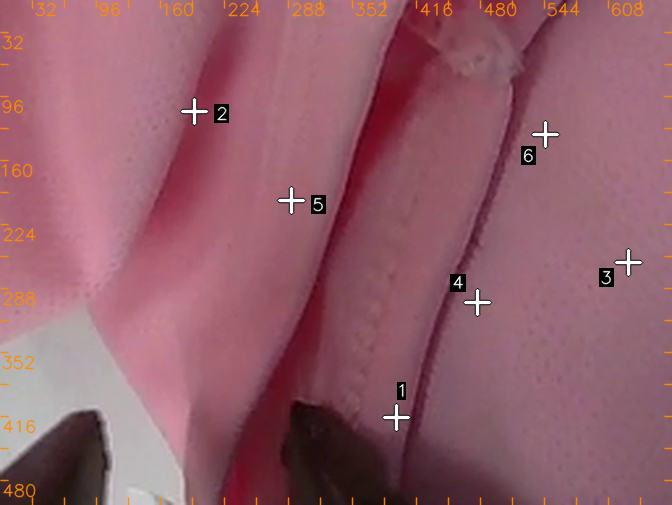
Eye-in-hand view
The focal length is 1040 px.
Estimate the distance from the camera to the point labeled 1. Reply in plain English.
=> Relative to the camera, the point labeled 1 sits at a depth of 12.7 centimetres.
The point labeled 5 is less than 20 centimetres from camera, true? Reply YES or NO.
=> YES
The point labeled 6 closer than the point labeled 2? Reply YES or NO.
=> YES
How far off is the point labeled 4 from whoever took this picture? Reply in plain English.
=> From the viewpoint of this photo, the point labeled 4 is 11.4 centimetres away.
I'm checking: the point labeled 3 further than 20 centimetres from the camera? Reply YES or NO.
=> NO
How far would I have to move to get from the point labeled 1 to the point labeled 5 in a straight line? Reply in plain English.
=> The point labeled 1 and the point labeled 5 sit about 3.0 centimetres from each other.
